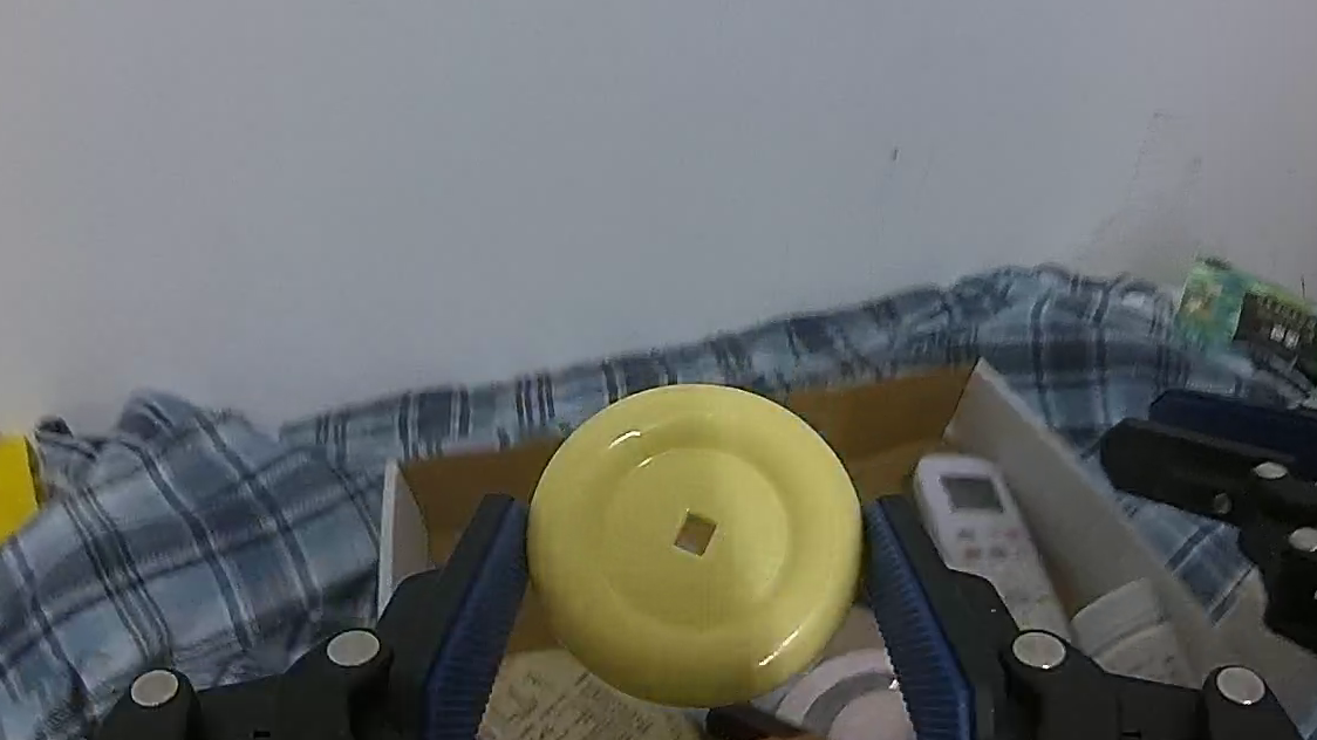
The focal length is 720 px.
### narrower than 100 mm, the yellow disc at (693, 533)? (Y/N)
Y.

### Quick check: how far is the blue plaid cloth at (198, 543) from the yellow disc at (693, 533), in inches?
8.1 in.

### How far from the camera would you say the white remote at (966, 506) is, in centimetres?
25.4 cm.

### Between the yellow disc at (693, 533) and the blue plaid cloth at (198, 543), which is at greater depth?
The blue plaid cloth.

